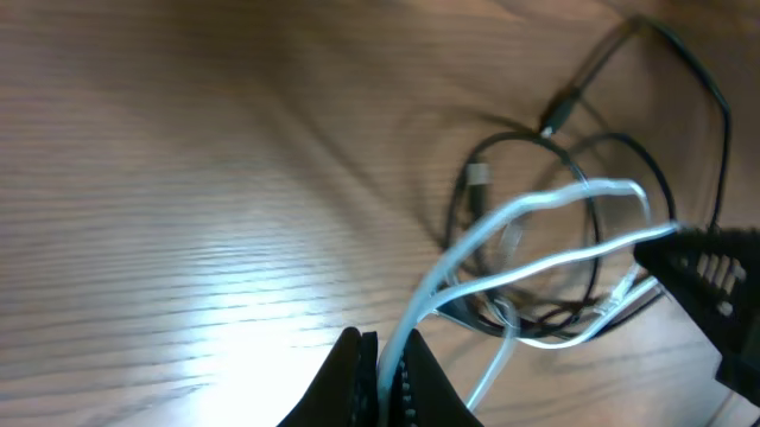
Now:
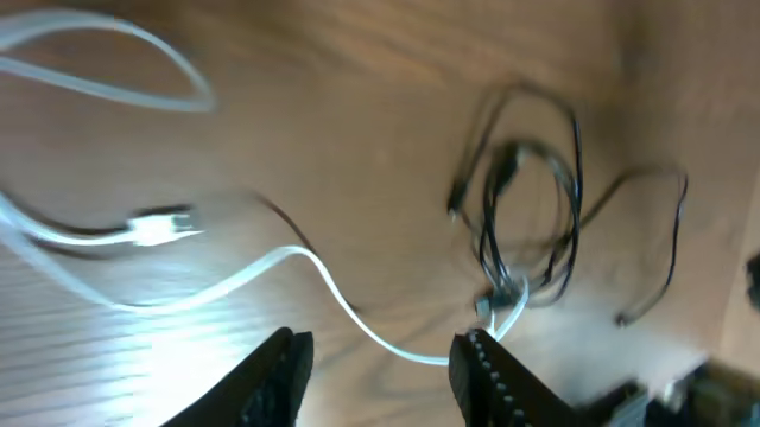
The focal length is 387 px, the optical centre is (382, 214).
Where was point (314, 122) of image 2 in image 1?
[340, 72]
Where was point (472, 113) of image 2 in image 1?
[548, 58]
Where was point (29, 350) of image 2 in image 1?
[30, 327]
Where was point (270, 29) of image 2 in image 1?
out of view
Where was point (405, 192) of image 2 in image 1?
[461, 159]
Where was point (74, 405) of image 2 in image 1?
[81, 390]
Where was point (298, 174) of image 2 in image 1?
[323, 136]
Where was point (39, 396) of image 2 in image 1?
[44, 378]
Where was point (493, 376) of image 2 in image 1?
on the gripper
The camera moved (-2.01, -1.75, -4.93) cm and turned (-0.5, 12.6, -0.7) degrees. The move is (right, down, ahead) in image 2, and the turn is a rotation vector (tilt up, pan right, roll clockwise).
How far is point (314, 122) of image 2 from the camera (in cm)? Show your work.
In image 1: (340, 72)
Lens distortion: small
Without the rotation = (340, 72) rotated by (0.5, -12.6, 0.7) degrees = (252, 60)
Parallax in x = 252 - 314 = -62 px
Pixels from centre = 252 - 382 = -130 px
Depth = (focal length × move right - pixels from centre × move ahead) / parallax = (387 × (-2.01) - (-130) × (-4.93)) / (-62) = (-777.87 - 640.9) / (-62) = -1418.77 / (-62) = 22.9 cm
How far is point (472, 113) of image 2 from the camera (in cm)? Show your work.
In image 1: (548, 58)
Lens distortion: small
Without the rotation = (548, 58) rotated by (0.5, -12.6, 0.7) degrees = (457, 66)
Parallax in y = 66 - 113 = -47 px
Pixels from centre = 66 - 214 = -148 px
Depth = (focal length × move down - pixels from centre × move ahead) / parallax = (387 × (-1.75) - (-148) × (-4.93)) / (-47) = (-677.25 - 729.64) / (-47) = -1406.89 / (-47) = 29.9 cm
